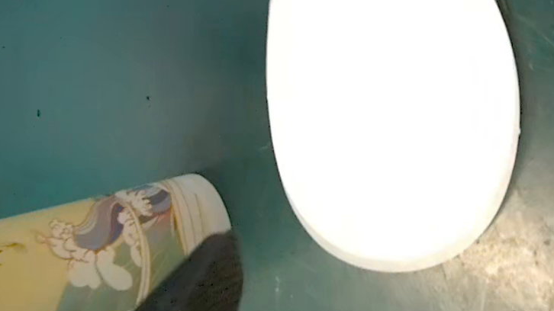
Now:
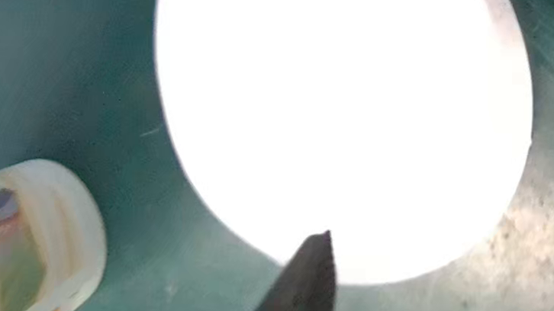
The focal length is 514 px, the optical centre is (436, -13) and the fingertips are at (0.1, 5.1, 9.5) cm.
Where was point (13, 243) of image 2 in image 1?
[163, 231]
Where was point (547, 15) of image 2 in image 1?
out of view
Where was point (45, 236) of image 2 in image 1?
[187, 230]
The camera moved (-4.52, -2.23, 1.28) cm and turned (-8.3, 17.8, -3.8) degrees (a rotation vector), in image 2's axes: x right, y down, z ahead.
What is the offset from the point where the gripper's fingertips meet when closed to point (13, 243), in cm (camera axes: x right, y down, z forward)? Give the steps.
In image 1: (163, 231)
Lens distortion: small
With the camera's turn undone = (163, 231) rotated by (8.3, -17.8, 3.8) degrees = (-81, 167)
Parallax in x = -81 − 13 = -94 px
Pixels from centre = -81 − 436 = -517 px
Depth = (focal length × move right − pixels from centre × move ahead) / parallax = (514 × (-4.52) − (-517) × 1.28) / (-94) = (-2323.28 − (-661.76)) / (-94) = -1661.52 / (-94) = 17.7 cm
Right of the camera ≈ -14.6 cm
Down from the camera ≈ 8.3 cm
From the fingertips = (right, down, depth) − fingertips = (-14.6, 8.3, 17.7) − (0.1, 5.1, 9.5) = (-14.7, 3.2, 8.2) cm
Between the fingers? no
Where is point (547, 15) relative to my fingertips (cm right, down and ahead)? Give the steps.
In image 1: out of view, so can't triangulate
Depth by eye ≈ 15.7 cm
Right of the camera = (x − centre x) × depth / focal length = (547 − 436) × 15.7 / 514 = 3.4 cm
Down from the camera = (y − centre y) × depth / focal length = (15 − (-13)) × 15.7 / 514 = 0.9 cm
From the fingertips = (right, down, depth) − fingertips = (3.4, 0.9, 15.7) − (0.1, 5.1, 9.5) = (3.3, -4.2, 6.2) cm
Between the fingers? no
